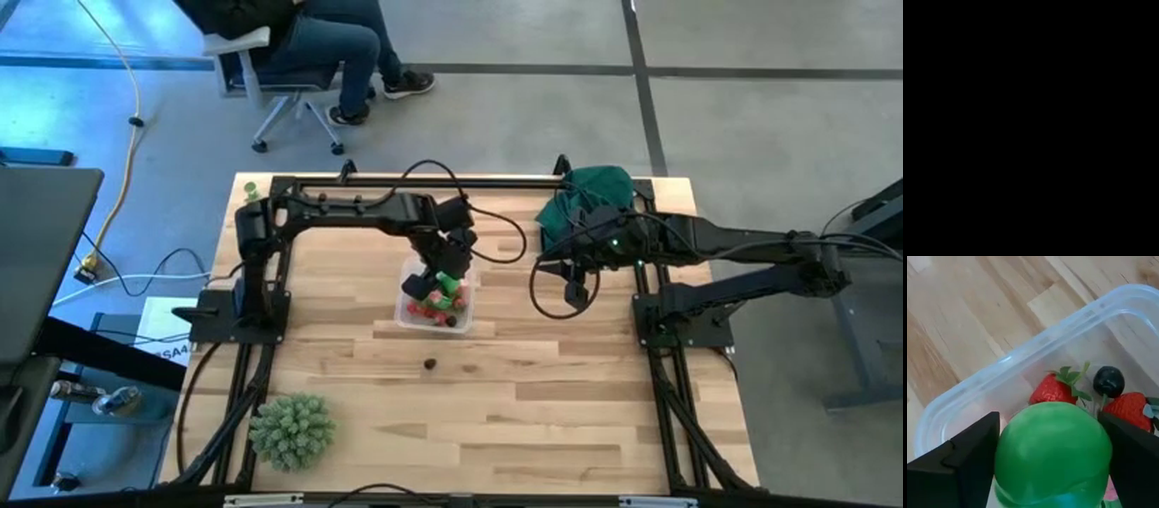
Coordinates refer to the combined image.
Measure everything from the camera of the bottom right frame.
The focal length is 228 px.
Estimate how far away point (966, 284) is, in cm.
20.0
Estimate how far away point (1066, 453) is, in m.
0.075
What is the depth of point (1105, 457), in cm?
7.9
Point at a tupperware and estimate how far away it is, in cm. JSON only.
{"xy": [1157, 299], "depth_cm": 20.4}
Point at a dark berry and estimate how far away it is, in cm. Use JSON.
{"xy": [1108, 380], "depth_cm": 17.1}
